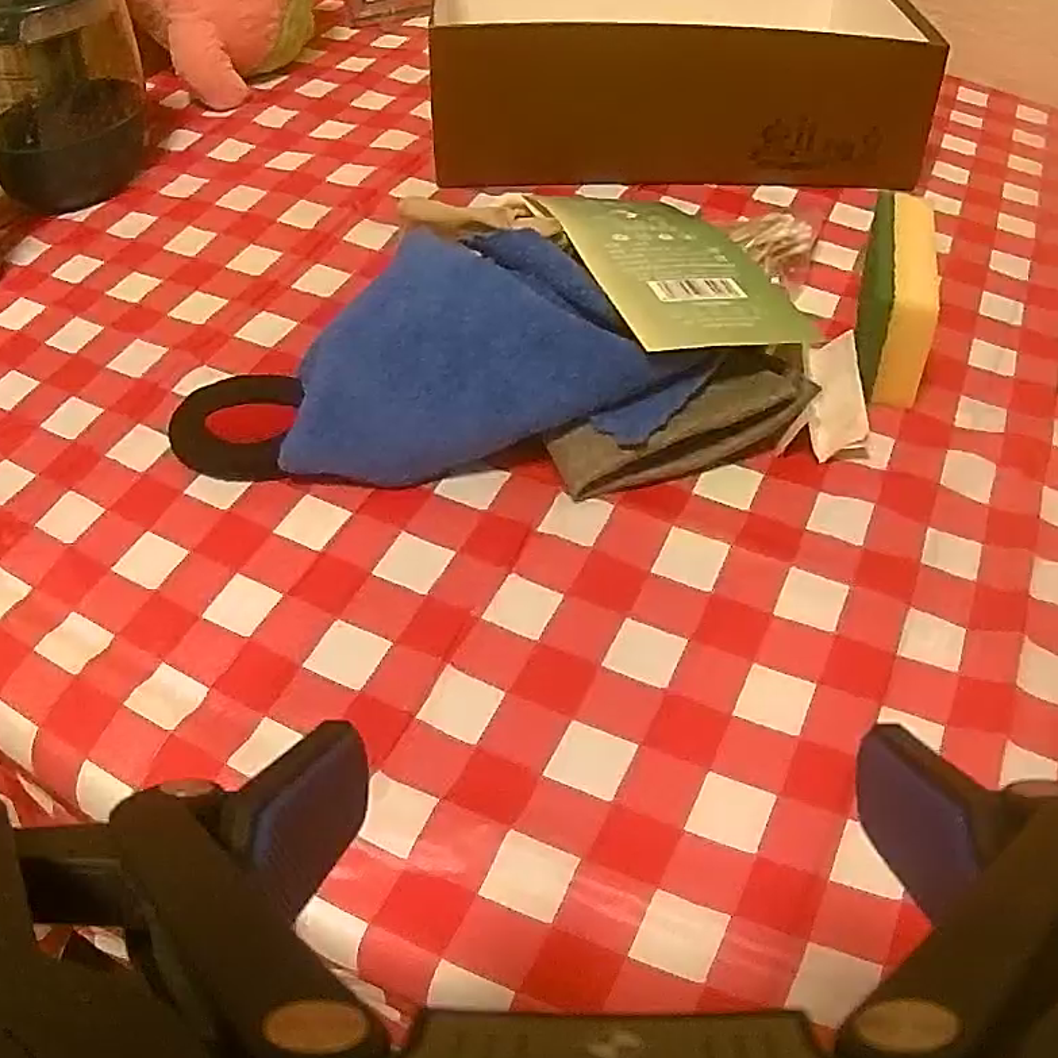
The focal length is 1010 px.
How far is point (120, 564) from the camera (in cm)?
41.6
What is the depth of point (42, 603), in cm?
39.6
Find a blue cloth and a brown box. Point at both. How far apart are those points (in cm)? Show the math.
Blue cloth: at (470, 347), depth ≈ 44.7 cm
Brown box: at (583, 49), depth ≈ 58.1 cm
Difference in the image plane ≈ 21.4 cm
Depth difference = 58.1 - 44.7 = 13.4 cm
Straight-line distance = sqrt(difference in the image plane^2 + depth difference^2) = sqrt(21.4^2 + 13.4^2) = 25.2 cm
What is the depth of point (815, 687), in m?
0.40
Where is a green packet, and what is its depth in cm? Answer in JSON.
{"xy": [673, 274], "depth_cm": 50.5}
